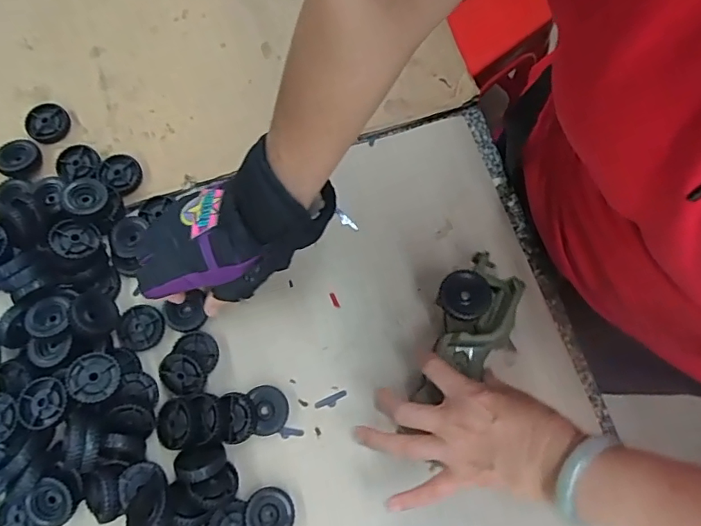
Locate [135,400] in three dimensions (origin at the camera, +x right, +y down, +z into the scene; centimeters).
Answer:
(-20.1, 12.8, 48.0)

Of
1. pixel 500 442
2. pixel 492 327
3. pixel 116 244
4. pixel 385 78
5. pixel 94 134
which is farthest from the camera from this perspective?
pixel 94 134

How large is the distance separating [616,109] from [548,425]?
0.810 feet

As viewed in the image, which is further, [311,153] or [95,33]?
[95,33]

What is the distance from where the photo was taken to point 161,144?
0.560 meters

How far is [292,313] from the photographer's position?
0.518 meters

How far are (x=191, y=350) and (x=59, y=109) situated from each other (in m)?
0.310

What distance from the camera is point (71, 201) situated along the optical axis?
49.3cm

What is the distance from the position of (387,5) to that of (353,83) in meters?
0.061

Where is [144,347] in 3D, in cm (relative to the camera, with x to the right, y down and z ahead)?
(-20.1, 8.2, 49.9)

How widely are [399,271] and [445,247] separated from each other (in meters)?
0.057

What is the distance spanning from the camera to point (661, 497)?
12.15 inches

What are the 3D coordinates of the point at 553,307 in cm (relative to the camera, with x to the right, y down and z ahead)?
(20.7, 4.5, 53.0)

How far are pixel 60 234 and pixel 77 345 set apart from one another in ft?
0.354

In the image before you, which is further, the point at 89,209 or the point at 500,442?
the point at 89,209

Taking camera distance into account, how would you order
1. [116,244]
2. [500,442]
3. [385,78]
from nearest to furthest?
[385,78], [500,442], [116,244]

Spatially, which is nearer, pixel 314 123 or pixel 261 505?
pixel 314 123

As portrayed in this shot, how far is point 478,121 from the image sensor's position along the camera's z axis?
0.580 meters

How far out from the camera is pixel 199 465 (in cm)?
45.4

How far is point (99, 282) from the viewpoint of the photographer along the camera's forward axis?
1.676 feet

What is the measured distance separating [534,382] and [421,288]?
15.1 centimetres

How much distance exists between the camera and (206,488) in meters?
0.448

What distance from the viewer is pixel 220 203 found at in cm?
44.2
